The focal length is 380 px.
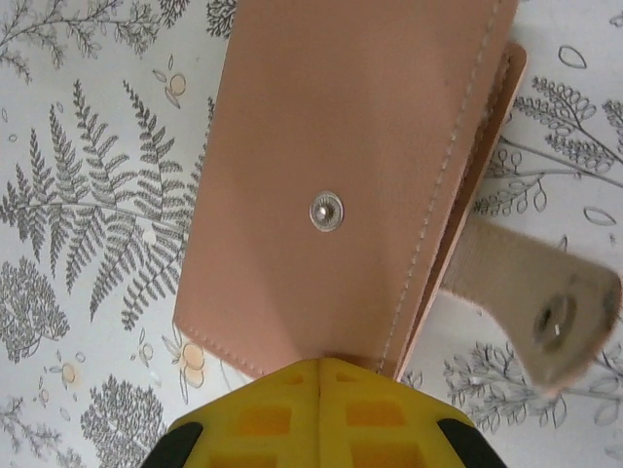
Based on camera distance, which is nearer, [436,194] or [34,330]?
[436,194]

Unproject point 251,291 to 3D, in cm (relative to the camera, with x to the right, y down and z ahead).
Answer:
(-1.7, 1.5, 10.1)

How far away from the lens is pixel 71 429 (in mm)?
182

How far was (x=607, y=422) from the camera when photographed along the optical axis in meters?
0.090

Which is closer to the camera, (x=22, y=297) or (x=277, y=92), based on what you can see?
(x=277, y=92)

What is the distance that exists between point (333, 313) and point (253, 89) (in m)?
0.060

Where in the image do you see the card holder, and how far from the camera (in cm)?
[321, 186], 8.9 cm

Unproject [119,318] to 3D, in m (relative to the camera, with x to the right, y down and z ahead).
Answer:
(-0.083, 0.036, 0.160)

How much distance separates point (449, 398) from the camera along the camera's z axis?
10.5cm

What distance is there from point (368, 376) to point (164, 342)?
0.331ft

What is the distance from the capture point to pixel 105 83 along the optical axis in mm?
151

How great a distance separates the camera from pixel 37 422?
0.194 metres

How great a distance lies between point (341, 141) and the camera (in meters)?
0.085

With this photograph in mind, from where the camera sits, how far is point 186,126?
0.444ft

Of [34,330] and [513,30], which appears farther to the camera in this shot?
[34,330]

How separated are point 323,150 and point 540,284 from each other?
0.058m

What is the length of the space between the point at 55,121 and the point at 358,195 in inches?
6.06

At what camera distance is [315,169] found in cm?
8.9
